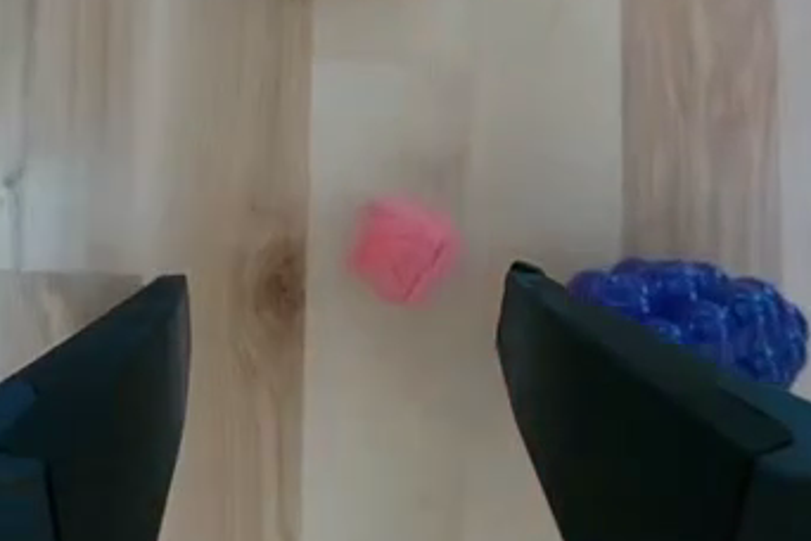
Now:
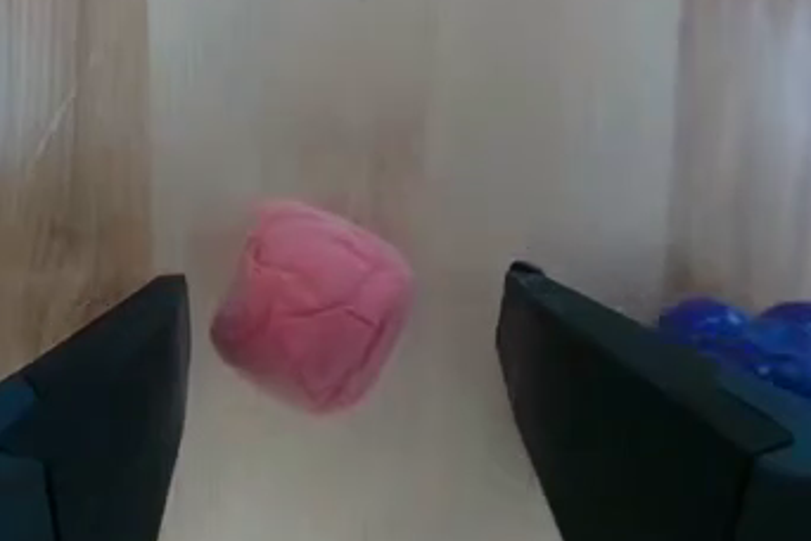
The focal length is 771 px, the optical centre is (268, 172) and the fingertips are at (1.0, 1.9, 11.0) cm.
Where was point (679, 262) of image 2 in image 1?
[630, 236]
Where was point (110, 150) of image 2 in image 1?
[287, 165]
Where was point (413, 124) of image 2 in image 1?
[459, 153]
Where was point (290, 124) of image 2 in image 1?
[389, 151]
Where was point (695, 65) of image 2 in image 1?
[634, 122]
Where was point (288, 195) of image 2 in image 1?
[387, 190]
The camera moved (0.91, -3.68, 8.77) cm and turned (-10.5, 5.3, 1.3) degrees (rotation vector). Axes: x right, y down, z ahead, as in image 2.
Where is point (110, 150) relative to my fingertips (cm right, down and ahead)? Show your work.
In image 1: (287, 165)
Lens distortion: small
Corrected for the turn = (287, 165) rotated by (10.5, -5.3, -1.3) degrees = (213, 22)
Disparity in y = 22 - 150 = -128 px
Pixels from centre = 22 - 172 = -150 px
Depth = (focal length * move down - pixels from centre * move ahead) / disparity = (771 * (-3.68) - (-150) * 8.77) / (-128) = (-2837.28 - (-1315.5)) / (-128) = -1521.78 / (-128) = 11.9 cm
Right of the camera = (x - centre x) * depth / focal length = (110 - 268) * 11.9 / 771 = -2.4 cm
Down from the camera = (y - centre y) * depth / focal length = (150 - 172) * 11.9 / 771 = -0.3 cm
Offset = (right, down, depth) - fingertips = (-2.4, -0.3, 11.9) - (1.0, 1.9, 11.0) = (-3.4, -2.2, 0.9) cm
Would the fingertips close on that exact spot? no
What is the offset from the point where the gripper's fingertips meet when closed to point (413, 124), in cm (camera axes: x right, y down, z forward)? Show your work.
In image 1: (459, 153)
Lens distortion: small
Corrected for the turn = (459, 153) rotated by (10.5, -5.3, -1.3) degrees = (386, 7)
Disparity in y = 7 - 124 = -117 px
Pixels from centre = 7 - 172 = -165 px
Depth = (focal length * move down - pixels from centre * move ahead) / disparity = (771 * (-3.68) - (-165) * 8.77) / (-117) = (-2837.28 - (-1447.05)) / (-117) = -1390.23 / (-117) = 11.9 cm
Right of the camera = (x - centre x) * depth / focal length = (413 - 268) * 11.9 / 771 = 2.2 cm
Down from the camera = (y - centre y) * depth / focal length = (124 - 172) * 11.9 / 771 = -0.7 cm
Offset = (right, down, depth) - fingertips = (2.2, -0.7, 11.9) - (1.0, 1.9, 11.0) = (1.2, -2.6, 0.9) cm
Would the fingertips close on that exact spot? no
